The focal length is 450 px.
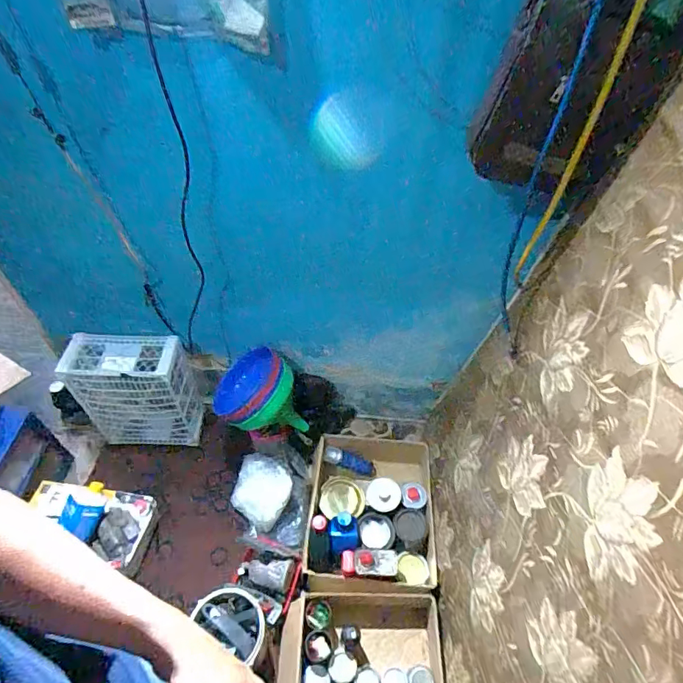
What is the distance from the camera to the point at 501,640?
0.88 metres

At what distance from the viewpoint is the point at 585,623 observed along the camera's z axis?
2.233 feet

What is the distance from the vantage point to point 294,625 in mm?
1165

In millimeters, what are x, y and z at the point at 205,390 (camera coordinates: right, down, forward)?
(-442, 159, 1472)

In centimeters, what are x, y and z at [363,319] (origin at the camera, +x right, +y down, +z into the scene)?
(6.0, -6.2, 124.3)

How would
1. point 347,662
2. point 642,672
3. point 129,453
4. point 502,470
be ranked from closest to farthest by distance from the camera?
point 642,672 < point 502,470 < point 347,662 < point 129,453

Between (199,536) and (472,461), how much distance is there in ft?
2.73

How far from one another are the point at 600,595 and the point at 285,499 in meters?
0.88

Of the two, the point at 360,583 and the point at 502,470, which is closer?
the point at 502,470

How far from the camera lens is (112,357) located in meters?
1.24

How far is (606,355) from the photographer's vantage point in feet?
2.31

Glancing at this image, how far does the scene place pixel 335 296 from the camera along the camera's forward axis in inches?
47.09

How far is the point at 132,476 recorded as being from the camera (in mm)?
1467

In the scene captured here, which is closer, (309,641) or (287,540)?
(309,641)

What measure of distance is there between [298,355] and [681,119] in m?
1.05

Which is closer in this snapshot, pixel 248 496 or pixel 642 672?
pixel 642 672

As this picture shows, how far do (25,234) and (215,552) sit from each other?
0.99 m

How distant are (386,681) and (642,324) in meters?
1.01

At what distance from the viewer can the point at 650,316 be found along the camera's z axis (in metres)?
0.63

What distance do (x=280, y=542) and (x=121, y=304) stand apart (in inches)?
32.42

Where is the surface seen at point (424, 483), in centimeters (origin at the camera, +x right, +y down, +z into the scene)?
(25.2, 43.3, 138.1)

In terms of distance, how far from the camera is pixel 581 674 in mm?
674

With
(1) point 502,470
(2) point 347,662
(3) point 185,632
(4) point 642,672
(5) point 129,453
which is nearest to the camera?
(3) point 185,632
